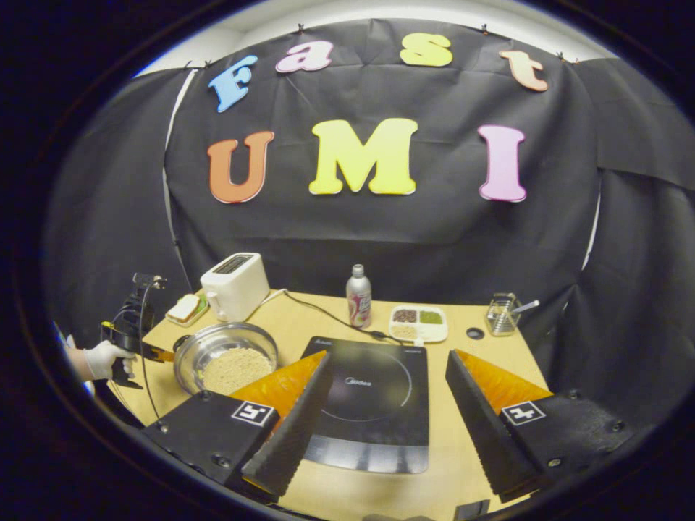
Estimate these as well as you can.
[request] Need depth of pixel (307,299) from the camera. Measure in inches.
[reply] 30.7
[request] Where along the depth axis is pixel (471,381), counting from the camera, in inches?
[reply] 3.4
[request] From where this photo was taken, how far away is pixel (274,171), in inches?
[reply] 29.6
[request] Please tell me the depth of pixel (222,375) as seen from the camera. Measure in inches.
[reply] 16.4
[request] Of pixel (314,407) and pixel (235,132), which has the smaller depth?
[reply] pixel (314,407)
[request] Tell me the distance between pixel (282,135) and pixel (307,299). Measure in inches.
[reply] 26.3
